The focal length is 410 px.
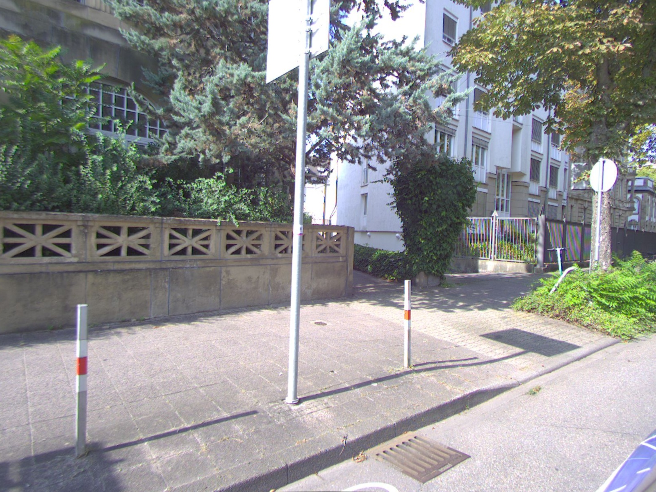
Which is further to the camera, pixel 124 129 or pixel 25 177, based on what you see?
pixel 124 129

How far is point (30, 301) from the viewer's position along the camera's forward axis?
4732mm

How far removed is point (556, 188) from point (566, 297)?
94.6 ft

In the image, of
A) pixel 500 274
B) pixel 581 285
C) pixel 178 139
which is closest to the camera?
pixel 178 139

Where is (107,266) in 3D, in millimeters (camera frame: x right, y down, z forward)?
(-2864, 257, 5289)

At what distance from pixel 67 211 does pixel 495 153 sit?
24137 millimetres

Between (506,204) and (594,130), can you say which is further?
(506,204)

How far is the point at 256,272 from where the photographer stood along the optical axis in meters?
6.81

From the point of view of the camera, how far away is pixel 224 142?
608cm

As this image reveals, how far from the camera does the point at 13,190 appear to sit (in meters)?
4.69

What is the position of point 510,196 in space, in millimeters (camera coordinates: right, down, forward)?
(12601, -3294, 28014)

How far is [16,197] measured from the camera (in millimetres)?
4789

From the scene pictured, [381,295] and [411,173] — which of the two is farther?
[411,173]

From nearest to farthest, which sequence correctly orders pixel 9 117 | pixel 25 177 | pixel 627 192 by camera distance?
1. pixel 25 177
2. pixel 9 117
3. pixel 627 192

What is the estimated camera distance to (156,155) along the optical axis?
6927 mm

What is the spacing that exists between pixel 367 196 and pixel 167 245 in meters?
22.4

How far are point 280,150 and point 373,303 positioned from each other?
3501mm

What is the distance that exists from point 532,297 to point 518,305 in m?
0.33

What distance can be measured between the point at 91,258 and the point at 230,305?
2.10m

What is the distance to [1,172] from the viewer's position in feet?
15.2

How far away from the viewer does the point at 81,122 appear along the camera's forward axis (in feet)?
18.5

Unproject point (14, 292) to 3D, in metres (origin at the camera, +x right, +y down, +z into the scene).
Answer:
(-3.56, 0.51, 4.63)

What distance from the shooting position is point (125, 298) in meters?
5.44
